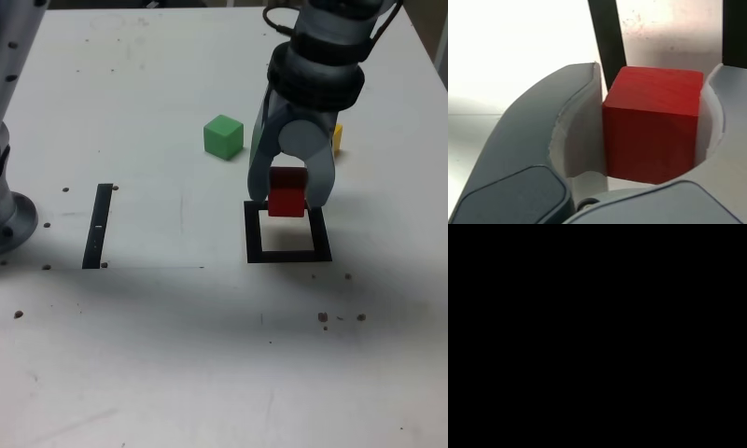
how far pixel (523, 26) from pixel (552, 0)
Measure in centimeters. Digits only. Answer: 3.1
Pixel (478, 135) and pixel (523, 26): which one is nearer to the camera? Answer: pixel (523, 26)
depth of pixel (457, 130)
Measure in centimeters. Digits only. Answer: 30.2
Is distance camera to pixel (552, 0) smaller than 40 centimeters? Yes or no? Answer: Yes.
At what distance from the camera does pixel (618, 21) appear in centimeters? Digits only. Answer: 19.6
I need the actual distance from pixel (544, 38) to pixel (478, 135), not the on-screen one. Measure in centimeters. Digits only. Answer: 13.3
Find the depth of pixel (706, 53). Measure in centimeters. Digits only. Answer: 19.5
